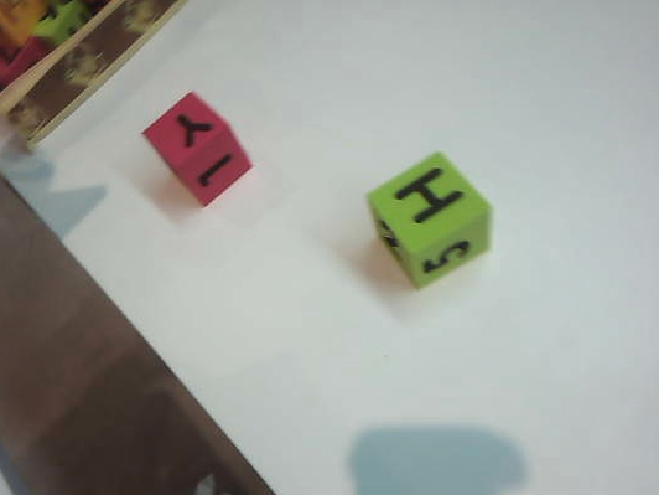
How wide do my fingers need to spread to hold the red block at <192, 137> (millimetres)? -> about 69 mm
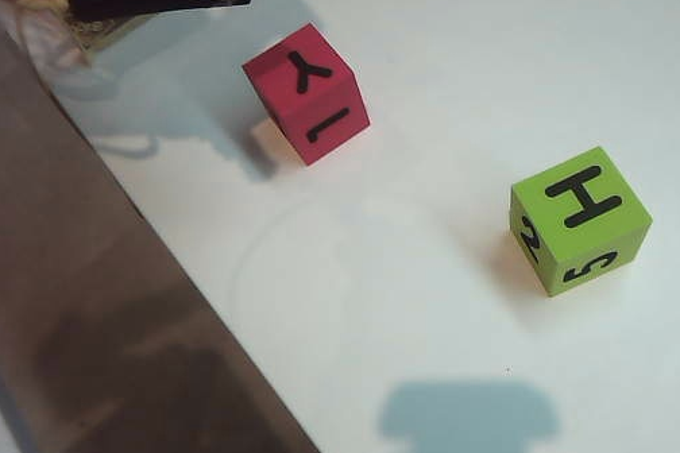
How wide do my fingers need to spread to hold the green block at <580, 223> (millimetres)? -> about 65 mm
